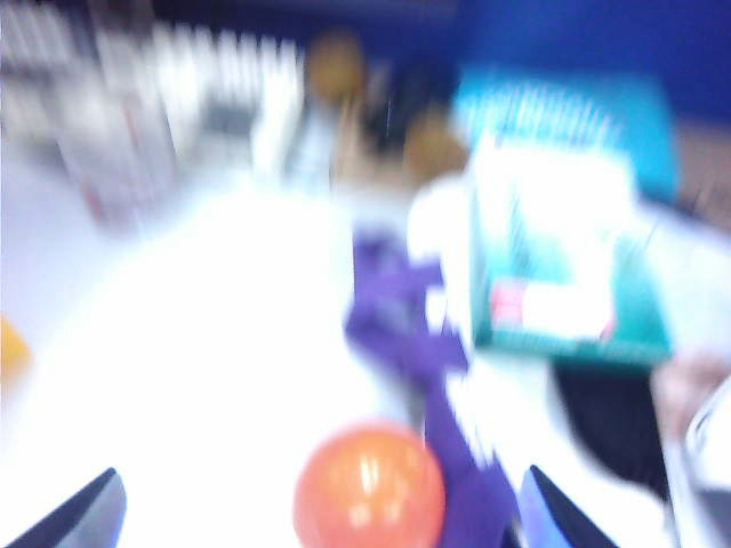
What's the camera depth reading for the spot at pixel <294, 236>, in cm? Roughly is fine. 44 cm
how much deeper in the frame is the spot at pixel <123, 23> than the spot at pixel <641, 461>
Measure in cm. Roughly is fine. 21 cm
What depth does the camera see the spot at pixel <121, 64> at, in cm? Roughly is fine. 50 cm
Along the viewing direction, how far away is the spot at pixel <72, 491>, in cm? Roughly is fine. 29 cm
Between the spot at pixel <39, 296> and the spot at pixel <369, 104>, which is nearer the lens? the spot at pixel <39, 296>
